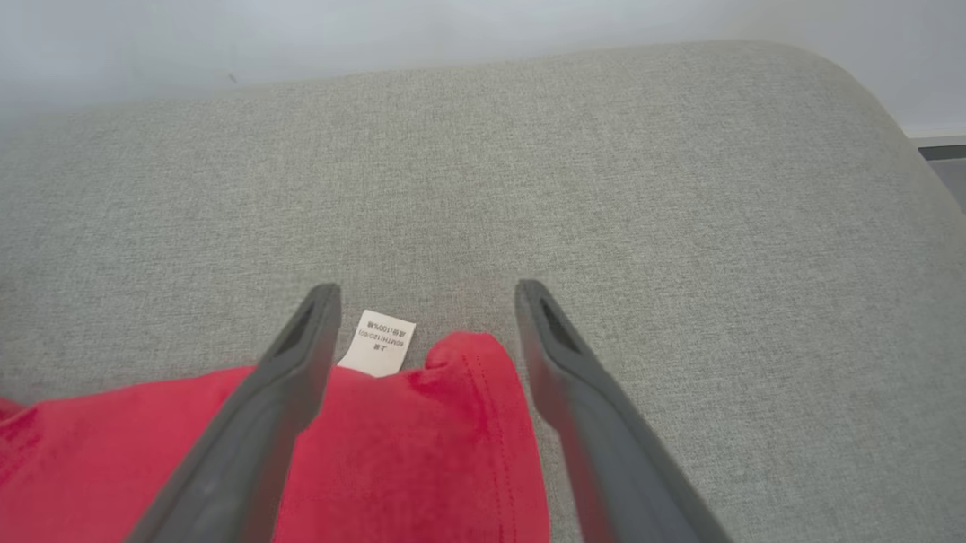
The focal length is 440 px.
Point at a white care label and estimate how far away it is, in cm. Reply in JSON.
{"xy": [377, 343], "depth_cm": 19.9}
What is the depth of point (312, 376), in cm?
8.9
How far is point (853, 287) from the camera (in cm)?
21.3
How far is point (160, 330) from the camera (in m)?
0.204
